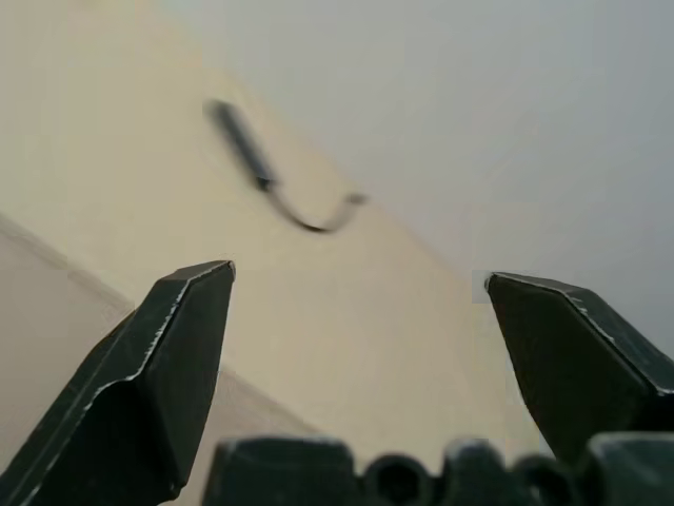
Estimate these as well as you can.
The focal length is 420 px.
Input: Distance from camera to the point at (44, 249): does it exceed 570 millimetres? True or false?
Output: False
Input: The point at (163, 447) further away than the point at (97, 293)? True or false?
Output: False
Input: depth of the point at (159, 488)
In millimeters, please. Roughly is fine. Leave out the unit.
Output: 65
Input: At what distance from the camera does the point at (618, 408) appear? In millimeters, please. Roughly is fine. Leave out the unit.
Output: 61
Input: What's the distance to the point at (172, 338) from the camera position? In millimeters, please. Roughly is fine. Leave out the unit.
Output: 64
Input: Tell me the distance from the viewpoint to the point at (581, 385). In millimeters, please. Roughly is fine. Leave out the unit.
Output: 68
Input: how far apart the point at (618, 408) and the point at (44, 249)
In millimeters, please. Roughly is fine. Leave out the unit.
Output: 265
